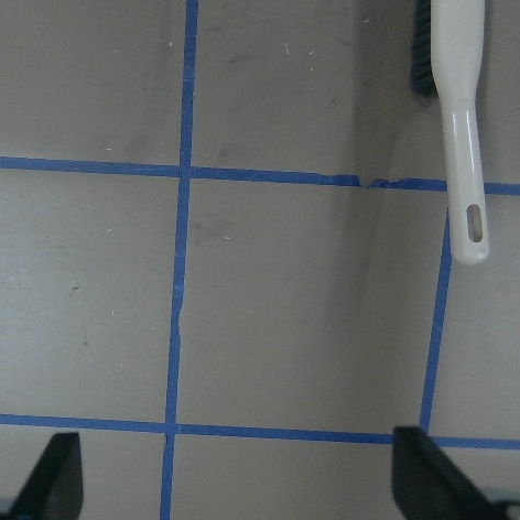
the glossy cream brush handle seen at x=455, y=10 approach depth from the fingertips ... 0.237 meters
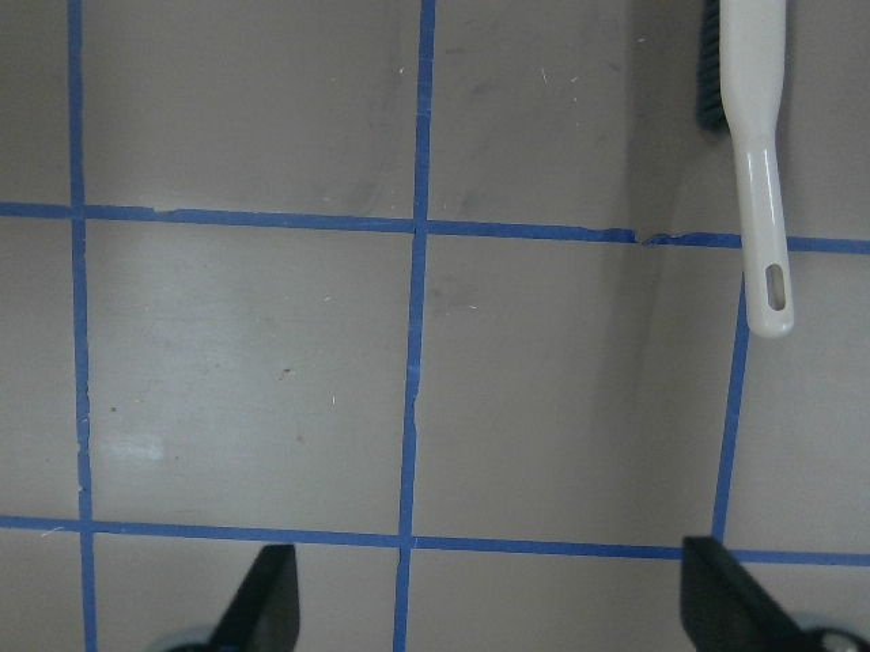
the glossy cream brush handle seen at x=751, y=23 approach depth from the fingertips ... 0.239 meters
